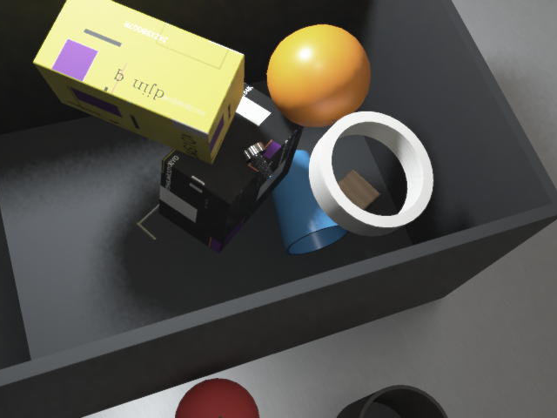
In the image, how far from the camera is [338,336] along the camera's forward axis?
0.60 m

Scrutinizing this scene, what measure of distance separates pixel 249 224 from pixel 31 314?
0.22m

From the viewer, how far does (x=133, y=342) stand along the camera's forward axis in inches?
13.74

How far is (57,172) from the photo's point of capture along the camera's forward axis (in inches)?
24.23

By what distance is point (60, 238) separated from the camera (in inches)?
23.20

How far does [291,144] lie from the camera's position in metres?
0.54

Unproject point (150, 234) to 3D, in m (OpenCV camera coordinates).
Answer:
(-0.125, 0.025, 0.602)

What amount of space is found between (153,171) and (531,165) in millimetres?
362

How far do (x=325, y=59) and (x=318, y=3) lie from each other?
0.557 ft

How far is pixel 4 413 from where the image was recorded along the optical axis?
15.74 inches

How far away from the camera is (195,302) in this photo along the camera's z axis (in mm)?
584

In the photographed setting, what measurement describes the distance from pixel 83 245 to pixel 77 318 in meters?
0.07

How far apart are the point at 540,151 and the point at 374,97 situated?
0.740ft

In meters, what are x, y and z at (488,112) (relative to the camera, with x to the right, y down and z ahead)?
(0.160, -0.073, 0.472)

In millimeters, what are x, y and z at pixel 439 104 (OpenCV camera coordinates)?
(138, -89, 533)

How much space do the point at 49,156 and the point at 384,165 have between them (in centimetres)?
34.6

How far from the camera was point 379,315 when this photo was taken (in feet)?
1.93

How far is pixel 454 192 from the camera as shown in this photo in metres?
0.55
